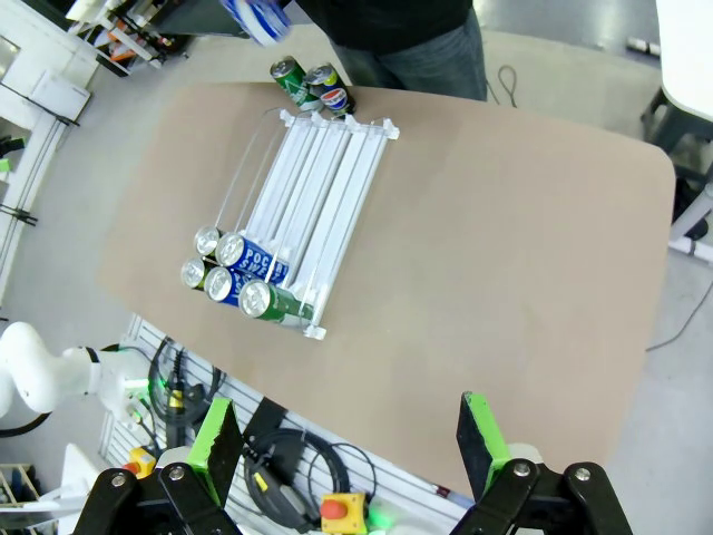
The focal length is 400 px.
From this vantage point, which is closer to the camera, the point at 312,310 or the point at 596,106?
the point at 312,310

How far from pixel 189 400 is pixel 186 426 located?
0.206 ft

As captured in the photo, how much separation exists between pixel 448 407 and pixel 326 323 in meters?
0.231

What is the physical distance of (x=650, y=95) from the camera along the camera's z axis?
132.1 cm

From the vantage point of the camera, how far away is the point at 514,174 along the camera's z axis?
0.582 m

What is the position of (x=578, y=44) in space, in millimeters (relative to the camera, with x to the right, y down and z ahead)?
(1044, -1095, 1488)

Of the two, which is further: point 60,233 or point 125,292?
point 60,233

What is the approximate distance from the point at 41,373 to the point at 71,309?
7.504 feet

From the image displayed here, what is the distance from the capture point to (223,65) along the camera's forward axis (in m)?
2.318

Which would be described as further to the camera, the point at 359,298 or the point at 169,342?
the point at 169,342

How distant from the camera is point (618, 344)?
0.475 m

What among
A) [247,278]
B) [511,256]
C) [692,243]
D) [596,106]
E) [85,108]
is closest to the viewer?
[511,256]

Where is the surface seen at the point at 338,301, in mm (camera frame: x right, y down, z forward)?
(-30, 40, 646)

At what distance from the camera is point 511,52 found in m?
1.604

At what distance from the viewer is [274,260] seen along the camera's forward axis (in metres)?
0.636

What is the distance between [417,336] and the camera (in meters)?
0.586

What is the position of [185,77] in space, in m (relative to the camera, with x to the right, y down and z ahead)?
(-1.218, -1.412, 2.464)

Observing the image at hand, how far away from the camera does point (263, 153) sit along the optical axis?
77.8 cm

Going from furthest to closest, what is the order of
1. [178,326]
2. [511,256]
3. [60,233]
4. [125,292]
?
[60,233], [125,292], [178,326], [511,256]

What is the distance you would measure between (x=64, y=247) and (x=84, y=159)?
31.32 inches

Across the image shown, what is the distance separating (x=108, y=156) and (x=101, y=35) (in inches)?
41.40

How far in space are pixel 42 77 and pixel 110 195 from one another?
179.4cm

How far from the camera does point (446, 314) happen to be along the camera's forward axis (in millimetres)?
577
